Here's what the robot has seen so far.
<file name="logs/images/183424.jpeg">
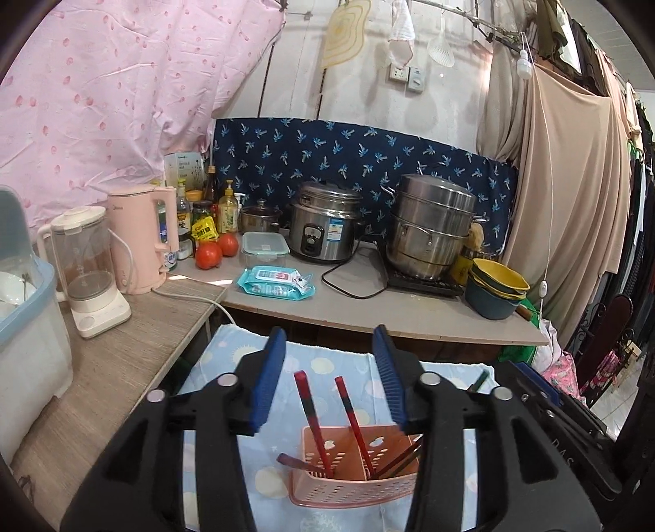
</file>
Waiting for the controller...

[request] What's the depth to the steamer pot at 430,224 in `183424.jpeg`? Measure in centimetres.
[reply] 71.6
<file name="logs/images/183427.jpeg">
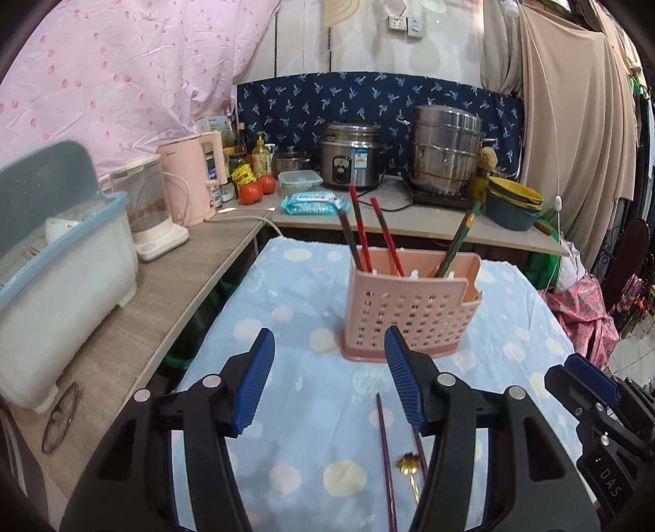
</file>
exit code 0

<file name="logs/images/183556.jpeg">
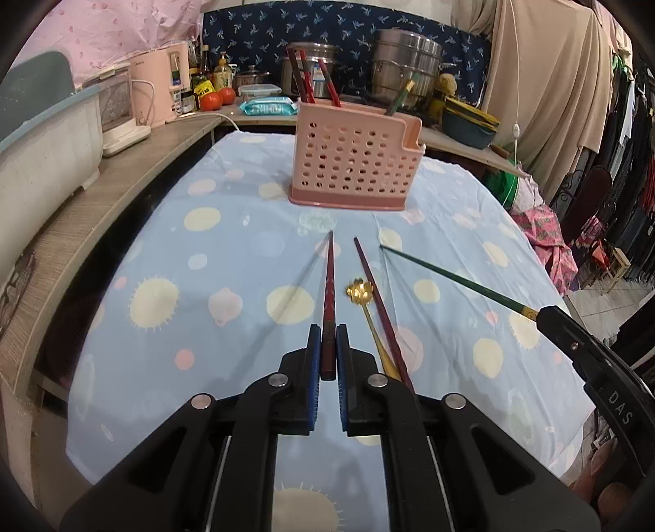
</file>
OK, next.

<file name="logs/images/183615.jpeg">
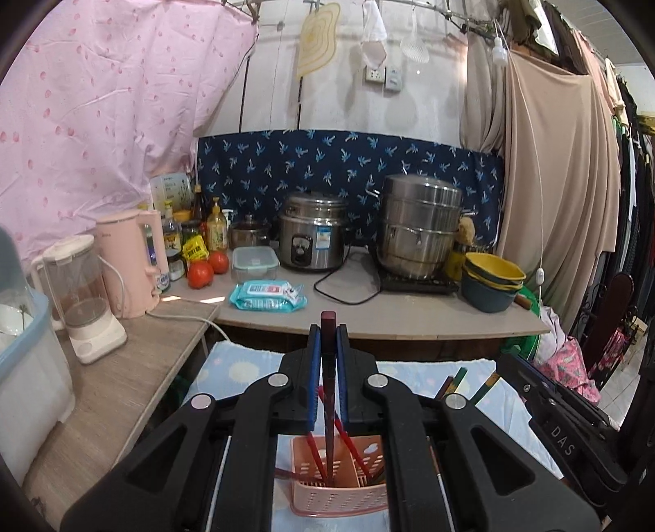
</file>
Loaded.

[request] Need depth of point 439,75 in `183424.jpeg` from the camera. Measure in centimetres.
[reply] 89.3
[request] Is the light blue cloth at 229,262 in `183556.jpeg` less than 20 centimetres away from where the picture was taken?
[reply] no
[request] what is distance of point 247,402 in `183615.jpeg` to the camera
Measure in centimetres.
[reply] 6.4
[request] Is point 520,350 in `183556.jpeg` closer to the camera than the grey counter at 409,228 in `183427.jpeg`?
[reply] yes
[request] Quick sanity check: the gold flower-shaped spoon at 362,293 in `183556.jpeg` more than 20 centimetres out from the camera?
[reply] yes
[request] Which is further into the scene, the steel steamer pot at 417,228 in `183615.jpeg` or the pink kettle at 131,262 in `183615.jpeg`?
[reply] steel steamer pot
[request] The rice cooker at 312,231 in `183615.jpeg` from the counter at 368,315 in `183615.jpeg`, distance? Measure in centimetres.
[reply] 33.1
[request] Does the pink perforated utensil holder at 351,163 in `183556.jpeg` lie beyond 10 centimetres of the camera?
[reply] yes
